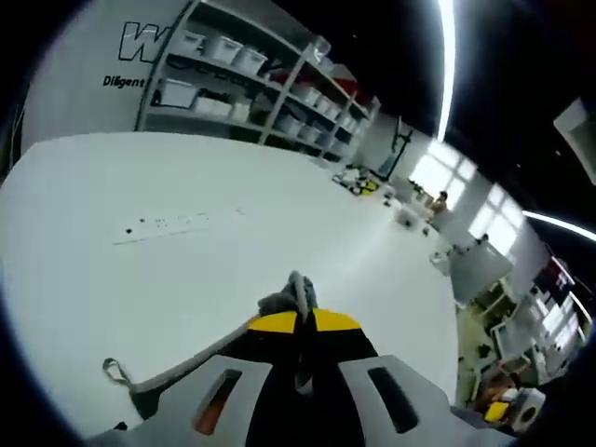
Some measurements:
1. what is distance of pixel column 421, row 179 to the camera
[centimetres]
About 493 centimetres.
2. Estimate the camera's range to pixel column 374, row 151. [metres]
About 5.32 metres.
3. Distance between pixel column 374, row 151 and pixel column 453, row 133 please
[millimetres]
About 2536 millimetres.
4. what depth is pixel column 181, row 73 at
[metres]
About 1.38 metres.
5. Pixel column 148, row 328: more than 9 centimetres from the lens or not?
Yes.
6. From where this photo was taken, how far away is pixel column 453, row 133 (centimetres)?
About 387 centimetres.
